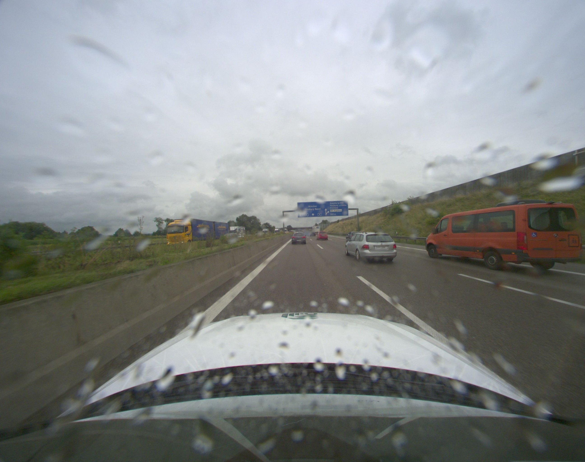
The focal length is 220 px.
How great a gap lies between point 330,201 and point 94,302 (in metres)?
60.3

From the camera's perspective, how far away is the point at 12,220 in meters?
3.25

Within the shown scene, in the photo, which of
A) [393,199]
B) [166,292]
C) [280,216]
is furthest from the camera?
[393,199]

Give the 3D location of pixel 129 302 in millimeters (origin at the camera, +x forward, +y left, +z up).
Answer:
(3109, 2367, -1015)

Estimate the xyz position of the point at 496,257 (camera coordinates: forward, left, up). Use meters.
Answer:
(8.06, -7.38, -1.01)

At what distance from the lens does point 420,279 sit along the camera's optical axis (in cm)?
665

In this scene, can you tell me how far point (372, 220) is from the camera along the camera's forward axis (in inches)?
2516

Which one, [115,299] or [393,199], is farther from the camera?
[393,199]

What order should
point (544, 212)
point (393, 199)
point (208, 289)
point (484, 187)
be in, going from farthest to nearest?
1. point (393, 199)
2. point (484, 187)
3. point (544, 212)
4. point (208, 289)

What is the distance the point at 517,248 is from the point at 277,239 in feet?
62.0

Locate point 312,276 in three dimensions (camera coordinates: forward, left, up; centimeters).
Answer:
(744, -54, -156)

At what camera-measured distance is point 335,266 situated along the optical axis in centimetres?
936

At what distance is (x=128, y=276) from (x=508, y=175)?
37.1 metres

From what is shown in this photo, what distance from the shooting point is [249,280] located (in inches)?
275

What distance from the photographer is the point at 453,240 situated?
10275 mm

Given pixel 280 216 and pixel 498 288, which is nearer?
pixel 498 288

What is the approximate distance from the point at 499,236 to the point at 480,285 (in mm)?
3410

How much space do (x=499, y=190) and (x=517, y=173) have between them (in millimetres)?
2584

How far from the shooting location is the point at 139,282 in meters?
3.37

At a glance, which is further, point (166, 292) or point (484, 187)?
point (484, 187)

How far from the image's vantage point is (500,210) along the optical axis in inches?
314

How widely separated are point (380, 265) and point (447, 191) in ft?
120

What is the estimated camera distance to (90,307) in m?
2.56
